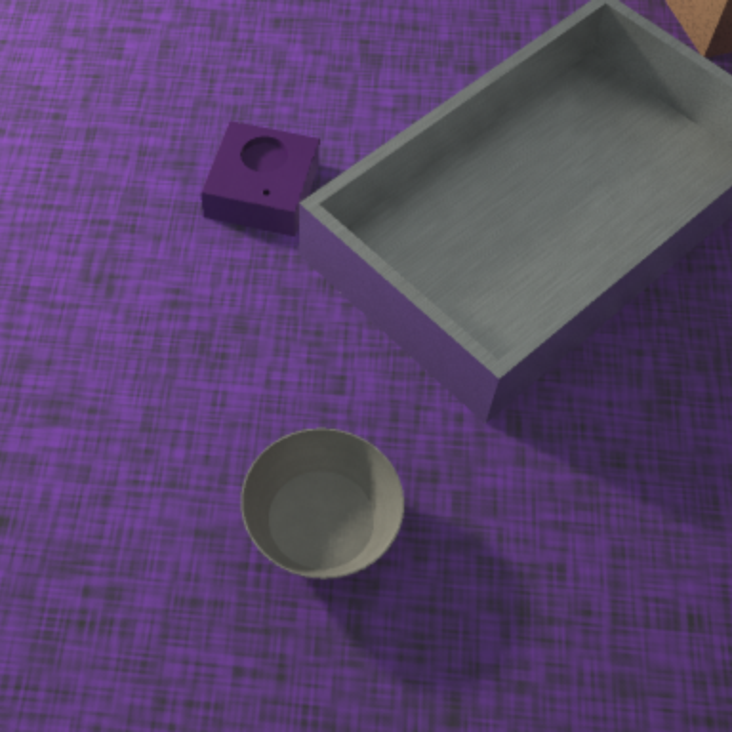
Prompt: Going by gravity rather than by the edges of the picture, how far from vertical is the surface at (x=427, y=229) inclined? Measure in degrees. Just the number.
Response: 90

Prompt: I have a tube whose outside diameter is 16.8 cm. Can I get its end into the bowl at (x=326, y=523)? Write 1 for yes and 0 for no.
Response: 0

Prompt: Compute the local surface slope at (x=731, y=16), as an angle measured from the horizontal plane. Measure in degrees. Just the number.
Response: 90

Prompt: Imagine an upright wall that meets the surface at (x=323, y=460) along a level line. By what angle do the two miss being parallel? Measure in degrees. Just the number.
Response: 36

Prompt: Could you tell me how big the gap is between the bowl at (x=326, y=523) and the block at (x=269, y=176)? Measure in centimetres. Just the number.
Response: 15.2

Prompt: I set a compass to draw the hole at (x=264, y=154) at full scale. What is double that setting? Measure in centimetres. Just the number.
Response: 3.0

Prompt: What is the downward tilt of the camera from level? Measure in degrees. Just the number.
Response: 59

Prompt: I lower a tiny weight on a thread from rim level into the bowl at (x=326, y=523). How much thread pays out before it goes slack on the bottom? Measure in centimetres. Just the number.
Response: 2.4

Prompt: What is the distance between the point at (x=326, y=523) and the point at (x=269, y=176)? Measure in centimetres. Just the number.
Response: 22.6

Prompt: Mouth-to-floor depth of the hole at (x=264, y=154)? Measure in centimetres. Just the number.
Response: 0.6

